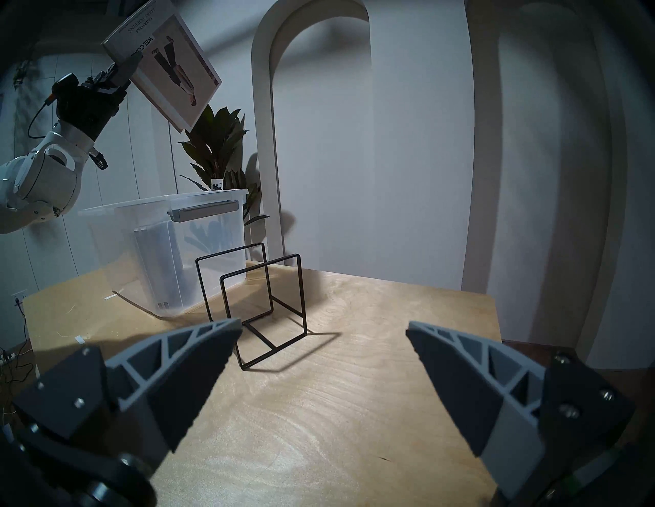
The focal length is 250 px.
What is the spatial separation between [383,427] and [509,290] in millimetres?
1509

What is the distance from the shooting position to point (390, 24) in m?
1.073

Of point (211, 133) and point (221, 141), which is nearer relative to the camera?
point (211, 133)

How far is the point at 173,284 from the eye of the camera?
0.458 meters

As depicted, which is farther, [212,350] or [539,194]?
[539,194]

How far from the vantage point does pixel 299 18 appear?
1.419 m

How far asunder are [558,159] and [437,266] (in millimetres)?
857

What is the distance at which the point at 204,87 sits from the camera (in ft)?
1.564

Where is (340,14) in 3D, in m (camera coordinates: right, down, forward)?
(0.104, -1.486, 1.310)

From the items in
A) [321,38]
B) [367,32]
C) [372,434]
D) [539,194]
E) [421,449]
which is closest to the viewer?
[421,449]

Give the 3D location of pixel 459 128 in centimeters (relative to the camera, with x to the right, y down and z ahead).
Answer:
(64.3, -59.4, 109.4)

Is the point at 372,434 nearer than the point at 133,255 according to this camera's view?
Yes

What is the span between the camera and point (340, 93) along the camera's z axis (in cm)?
147.0

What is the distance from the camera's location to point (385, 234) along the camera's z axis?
1.411 meters

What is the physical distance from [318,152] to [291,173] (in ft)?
0.840

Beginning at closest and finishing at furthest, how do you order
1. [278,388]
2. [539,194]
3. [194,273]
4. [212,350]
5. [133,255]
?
1. [212,350]
2. [278,388]
3. [133,255]
4. [194,273]
5. [539,194]

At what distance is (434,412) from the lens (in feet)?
0.826

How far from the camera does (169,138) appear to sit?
224.1 cm

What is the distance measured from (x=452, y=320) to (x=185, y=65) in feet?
2.275

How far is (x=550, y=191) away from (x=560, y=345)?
0.952 m

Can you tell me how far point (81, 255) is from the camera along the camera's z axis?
1974 millimetres

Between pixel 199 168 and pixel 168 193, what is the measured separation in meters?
1.074

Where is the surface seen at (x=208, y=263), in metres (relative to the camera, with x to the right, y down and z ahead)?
(-0.247, 0.022, 0.522)
